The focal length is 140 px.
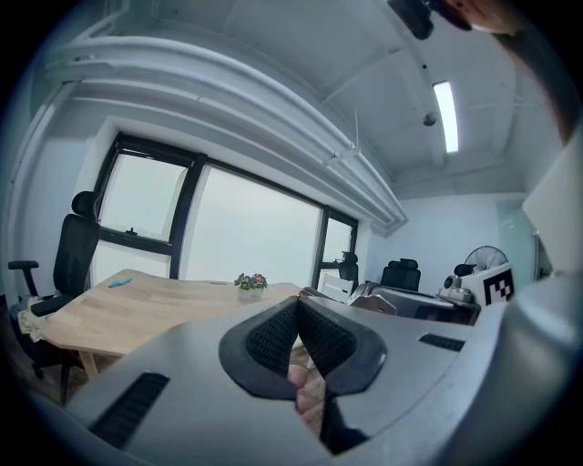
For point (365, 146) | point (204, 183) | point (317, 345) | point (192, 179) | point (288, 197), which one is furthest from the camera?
point (365, 146)

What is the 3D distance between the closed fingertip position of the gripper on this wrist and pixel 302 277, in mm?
1818

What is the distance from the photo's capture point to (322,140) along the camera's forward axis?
3.456 ft

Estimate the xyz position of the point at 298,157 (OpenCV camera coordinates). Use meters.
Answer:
(0.054, -0.766, 1.335)

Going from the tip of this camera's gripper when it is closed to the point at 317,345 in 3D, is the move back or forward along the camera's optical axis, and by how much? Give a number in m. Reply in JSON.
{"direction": "back", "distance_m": 0.039}

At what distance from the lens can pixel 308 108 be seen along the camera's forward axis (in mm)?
736

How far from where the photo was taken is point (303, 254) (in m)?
1.828

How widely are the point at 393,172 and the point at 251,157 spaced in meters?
3.467

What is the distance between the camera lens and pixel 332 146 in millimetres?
1082

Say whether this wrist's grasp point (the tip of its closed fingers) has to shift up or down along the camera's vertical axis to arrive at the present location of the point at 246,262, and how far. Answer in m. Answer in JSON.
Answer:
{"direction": "down", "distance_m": 0.284}

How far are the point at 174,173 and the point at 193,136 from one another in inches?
15.64

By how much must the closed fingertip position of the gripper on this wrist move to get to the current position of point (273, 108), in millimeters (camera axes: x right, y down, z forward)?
(-147, -932, 676)

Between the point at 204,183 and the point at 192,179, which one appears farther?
the point at 204,183

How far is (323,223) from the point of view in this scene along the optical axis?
194.2cm

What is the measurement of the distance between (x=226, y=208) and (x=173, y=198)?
50.0 cm

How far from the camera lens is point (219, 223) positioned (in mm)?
1246

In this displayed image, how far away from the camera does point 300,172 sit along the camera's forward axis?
4.510ft

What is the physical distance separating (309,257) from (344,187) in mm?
1084

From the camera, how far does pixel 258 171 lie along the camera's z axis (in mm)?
1312

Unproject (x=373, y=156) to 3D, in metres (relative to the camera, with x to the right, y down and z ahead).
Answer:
(1.562, -1.470, 2.272)

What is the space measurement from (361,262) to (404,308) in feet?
7.872

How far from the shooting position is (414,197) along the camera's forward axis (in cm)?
241.5

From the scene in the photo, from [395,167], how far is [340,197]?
2.280m

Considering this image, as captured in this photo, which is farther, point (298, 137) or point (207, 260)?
point (207, 260)

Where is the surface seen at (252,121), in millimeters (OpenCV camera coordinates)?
(-326, -887, 912)

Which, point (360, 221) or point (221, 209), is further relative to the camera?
point (360, 221)

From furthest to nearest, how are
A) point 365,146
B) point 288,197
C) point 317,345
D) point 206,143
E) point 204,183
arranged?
point 365,146 → point 288,197 → point 204,183 → point 206,143 → point 317,345
